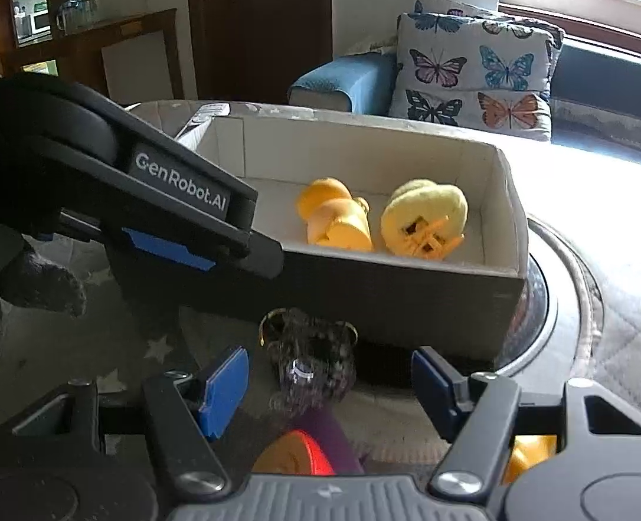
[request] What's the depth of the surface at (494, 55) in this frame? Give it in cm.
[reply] 137.4
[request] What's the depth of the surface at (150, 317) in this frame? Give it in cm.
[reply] 29.0
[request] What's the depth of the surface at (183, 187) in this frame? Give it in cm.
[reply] 11.1
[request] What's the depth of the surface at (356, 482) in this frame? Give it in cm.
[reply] 5.7
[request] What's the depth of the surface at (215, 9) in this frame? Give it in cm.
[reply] 217.0
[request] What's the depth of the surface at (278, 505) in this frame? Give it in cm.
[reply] 5.3
